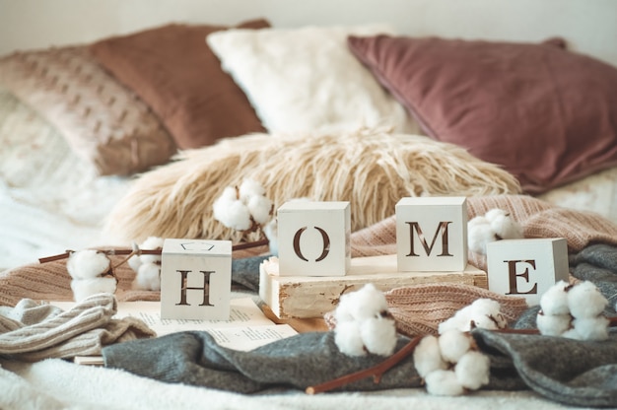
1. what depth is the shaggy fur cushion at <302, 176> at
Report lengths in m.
1.686 metres
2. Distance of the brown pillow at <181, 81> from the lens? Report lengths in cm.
203.6 centimetres
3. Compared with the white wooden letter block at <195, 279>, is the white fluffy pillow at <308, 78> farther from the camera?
Yes
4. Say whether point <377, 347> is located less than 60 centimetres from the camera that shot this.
No
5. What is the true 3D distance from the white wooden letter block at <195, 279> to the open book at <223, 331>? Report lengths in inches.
2.9 inches
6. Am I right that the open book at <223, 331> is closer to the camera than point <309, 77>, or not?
Yes
